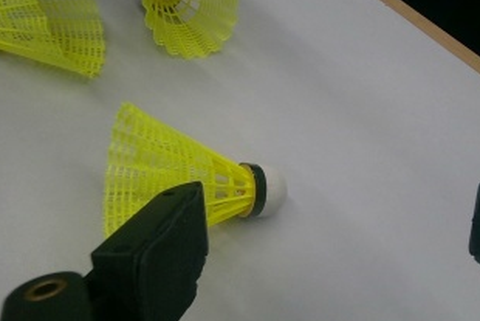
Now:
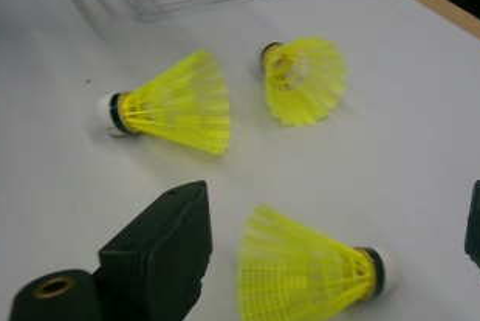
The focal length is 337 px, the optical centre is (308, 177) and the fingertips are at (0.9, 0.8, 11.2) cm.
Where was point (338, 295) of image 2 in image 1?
[215, 212]
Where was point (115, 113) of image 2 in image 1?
out of view
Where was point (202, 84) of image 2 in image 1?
out of view
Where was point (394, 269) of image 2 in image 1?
[276, 182]
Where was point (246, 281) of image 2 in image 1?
[113, 202]
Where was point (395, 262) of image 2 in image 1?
[279, 177]
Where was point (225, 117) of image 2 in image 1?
[98, 40]
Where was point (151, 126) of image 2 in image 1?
out of view
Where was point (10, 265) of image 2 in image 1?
out of view
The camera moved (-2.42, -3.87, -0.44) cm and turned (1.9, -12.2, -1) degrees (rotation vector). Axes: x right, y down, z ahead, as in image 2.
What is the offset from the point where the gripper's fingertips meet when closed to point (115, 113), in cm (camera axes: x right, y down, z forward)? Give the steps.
Match in image 1: out of view, so can't triangulate
Depth by eye: about 20.6 cm
Right of the camera = (x - centre x) * depth / focal length = (115 - 308) * 20.6 / 337 = -11.8 cm
Down from the camera = (y - centre y) * depth / focal length = (113 - 177) * 20.6 / 337 = -3.9 cm
Offset = (right, down, depth) - fingertips = (-11.8, -3.9, 20.6) - (0.9, 0.8, 11.2) = (-12.7, -4.7, 9.4) cm
If I closed now, would that point be between the fingertips? no
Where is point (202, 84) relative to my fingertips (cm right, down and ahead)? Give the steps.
Match in image 1: out of view, so can't triangulate
Depth by eye: about 20.8 cm
Right of the camera = (x - centre x) * depth / focal length = (202 - 308) * 20.8 / 337 = -6.5 cm
Down from the camera = (y - centre y) * depth / focal length = (84 - 177) * 20.8 / 337 = -5.7 cm
Offset = (right, down, depth) - fingertips = (-6.5, -5.7, 20.8) - (0.9, 0.8, 11.2) = (-7.4, -6.5, 9.6) cm
If I closed now, would that point be between the fingertips? no
